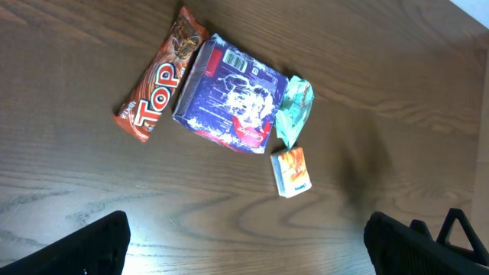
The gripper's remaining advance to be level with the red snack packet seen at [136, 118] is 211 mm.
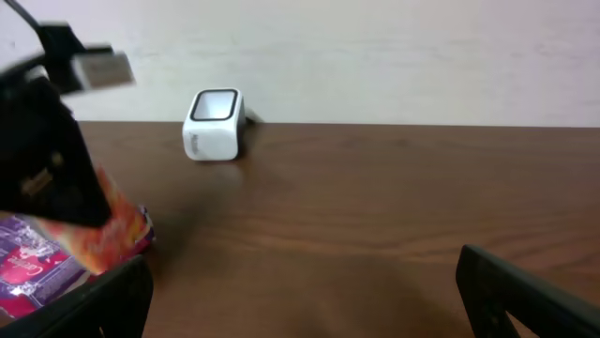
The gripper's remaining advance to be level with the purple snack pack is 117 mm.
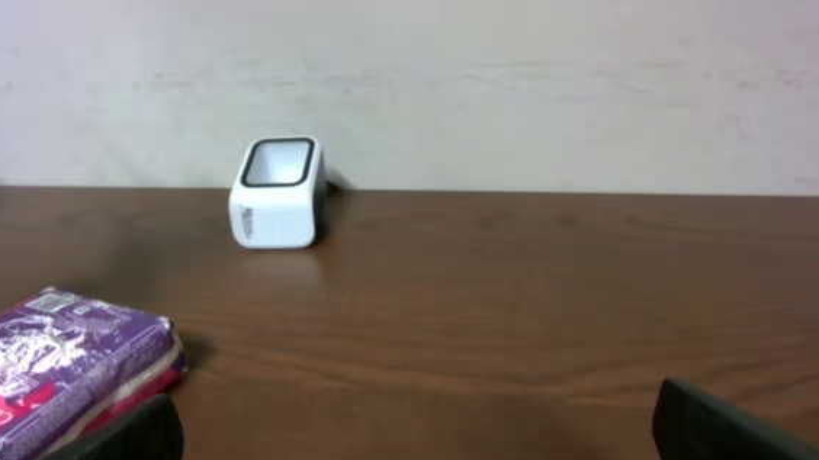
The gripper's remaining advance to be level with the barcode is 215 mm.
